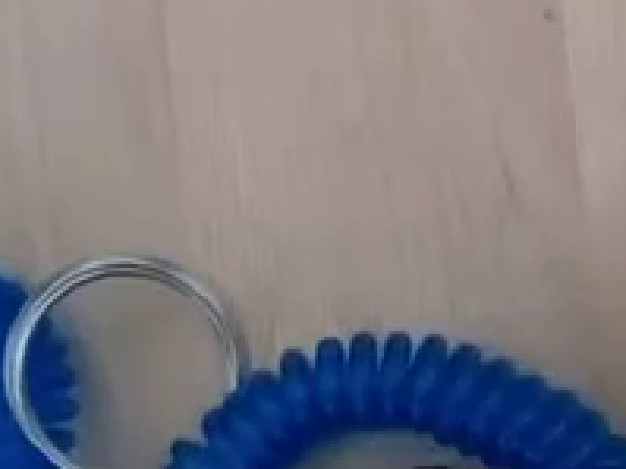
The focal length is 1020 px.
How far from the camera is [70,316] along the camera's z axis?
11.4 centimetres

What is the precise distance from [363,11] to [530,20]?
0.017 meters

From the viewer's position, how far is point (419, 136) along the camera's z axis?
0.345 feet

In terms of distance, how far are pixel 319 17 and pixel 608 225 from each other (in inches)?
1.46

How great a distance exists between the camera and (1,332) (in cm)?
10.9

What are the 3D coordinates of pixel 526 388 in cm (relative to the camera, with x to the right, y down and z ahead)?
(1.9, 1.4, 9.0)

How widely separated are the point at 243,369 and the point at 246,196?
0.018 metres

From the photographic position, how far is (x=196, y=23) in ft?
0.374

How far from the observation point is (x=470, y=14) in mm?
105

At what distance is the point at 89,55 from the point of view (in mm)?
117

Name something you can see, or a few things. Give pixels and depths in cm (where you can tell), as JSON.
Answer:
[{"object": "thin metal split ring", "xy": [124, 376]}, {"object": "blue coil", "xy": [536, 435], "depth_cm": 8.9}]

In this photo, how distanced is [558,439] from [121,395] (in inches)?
1.88

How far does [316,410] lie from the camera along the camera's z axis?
97 millimetres

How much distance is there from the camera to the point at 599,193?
99 mm

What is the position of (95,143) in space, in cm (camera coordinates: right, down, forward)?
(-2.2, -0.9, 11.6)
